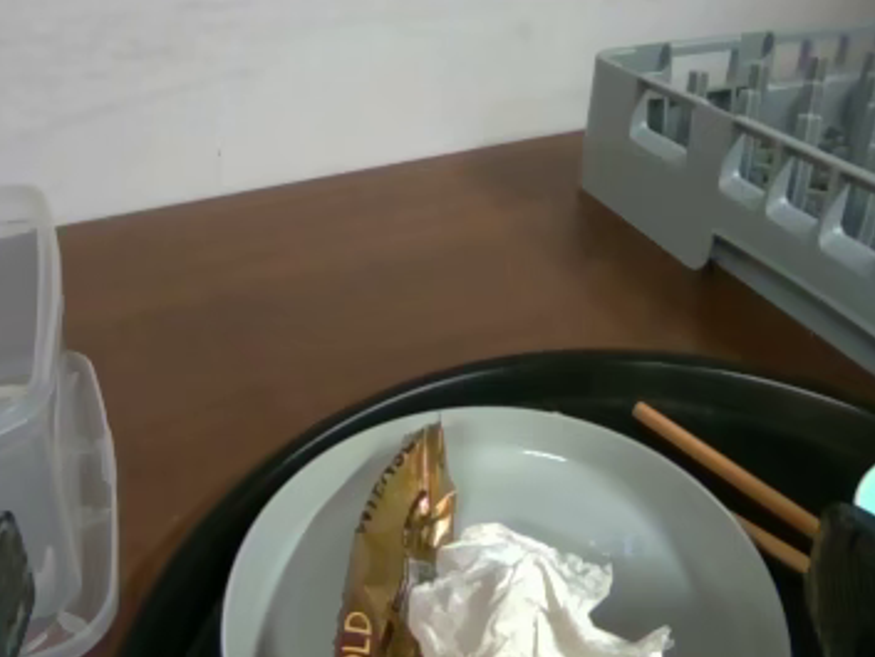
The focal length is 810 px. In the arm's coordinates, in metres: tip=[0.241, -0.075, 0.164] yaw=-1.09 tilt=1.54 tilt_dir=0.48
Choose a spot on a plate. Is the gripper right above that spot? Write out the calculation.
Plate: at (598, 502)
Going straight down, the gripper lands: below the picture
Error right in the picture ≈ 0.067 m
Error up in the picture ≈ 0.176 m
Picture right, in the arm's axes = (cos(yaw), sin(yaw)) = (cos(-1.09), sin(-1.09)) = (0.462, -0.887)
Picture up, in the arm's axes = (-sin(yaw), cos(yaw)) = (0.887, 0.462)
Move = error right × picture right + error up × picture up = 0.067 × (0.462, -0.887) + 0.176 × (0.887, 0.462) = (0.187, 0.022) m
New position = tip + move = (0.241, -0.075) + (0.187, 0.022) = (0.428, -0.053) m
Length of the move = √(0.187² + 0.022²) = 0.188 m
Lined up (within 0.02 m)? 0.188 ≥ 0.02, so no
